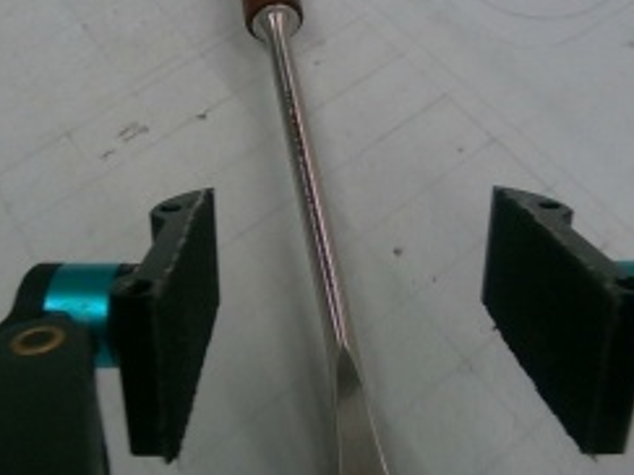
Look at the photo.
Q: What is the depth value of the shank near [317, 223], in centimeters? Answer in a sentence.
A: Relative to the camera, the shank near [317, 223] sits at a depth of 14.5 centimeters.
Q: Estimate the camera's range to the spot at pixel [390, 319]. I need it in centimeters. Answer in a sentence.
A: From where the picture was taken, the spot at pixel [390, 319] is about 13.7 centimeters away.
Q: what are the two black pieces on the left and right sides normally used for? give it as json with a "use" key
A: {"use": "gripping and holding objects"}
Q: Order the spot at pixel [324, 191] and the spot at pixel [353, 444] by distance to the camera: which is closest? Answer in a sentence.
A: The spot at pixel [324, 191] and the spot at pixel [353, 444] differ in depth, and the closer of them is the spot at pixel [353, 444].
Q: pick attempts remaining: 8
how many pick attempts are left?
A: there are 8 pick attempts left.
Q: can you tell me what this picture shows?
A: a long shiny metal tool with a flattened blade and a brown handle lies on a pale, marked surface between two black gripper jaws.
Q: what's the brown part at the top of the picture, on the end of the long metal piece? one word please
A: handle
